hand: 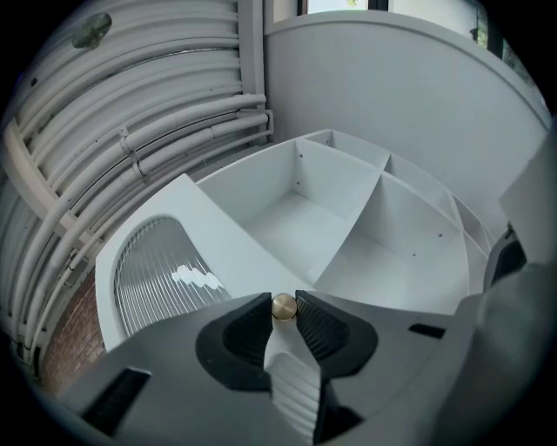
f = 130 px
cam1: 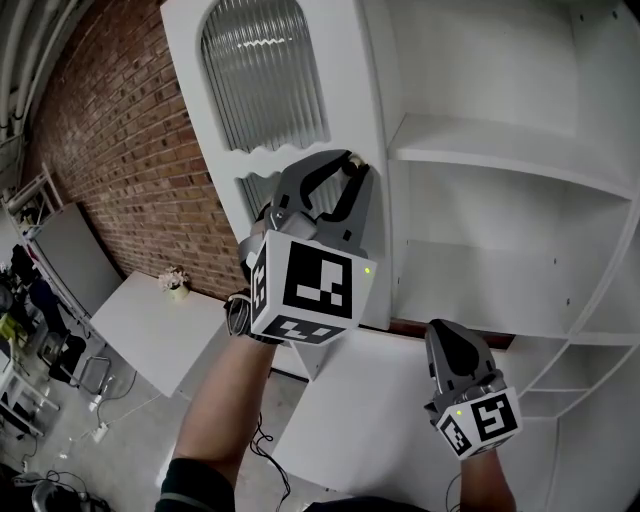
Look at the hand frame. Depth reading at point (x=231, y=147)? Estimated at 85.0 centimeters.
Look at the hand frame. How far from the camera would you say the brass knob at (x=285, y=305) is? Its depth is about 9.9 centimeters.
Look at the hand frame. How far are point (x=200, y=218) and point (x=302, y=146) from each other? Roughly 43.4 centimeters in a straight line.
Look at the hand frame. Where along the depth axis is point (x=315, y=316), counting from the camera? 7.4 centimeters from the camera.
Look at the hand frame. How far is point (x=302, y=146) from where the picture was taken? 44.0 centimeters, roughly.
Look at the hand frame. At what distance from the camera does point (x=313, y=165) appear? Somewhere near 46.2 centimeters.
